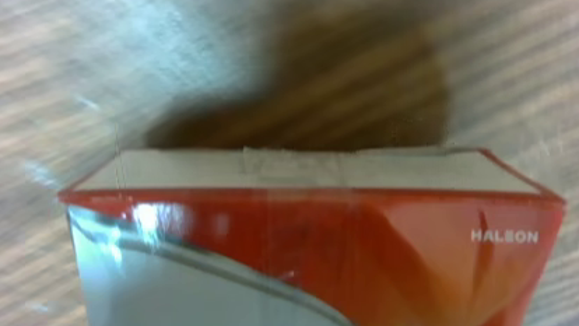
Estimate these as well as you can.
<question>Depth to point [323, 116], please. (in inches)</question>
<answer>3.8 in</answer>
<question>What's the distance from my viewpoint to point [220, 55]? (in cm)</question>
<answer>9.3 cm</answer>
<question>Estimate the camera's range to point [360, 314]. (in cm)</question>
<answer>6.1 cm</answer>
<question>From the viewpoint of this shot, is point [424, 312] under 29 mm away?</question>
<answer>No</answer>
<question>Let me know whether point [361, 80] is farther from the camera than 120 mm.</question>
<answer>No</answer>
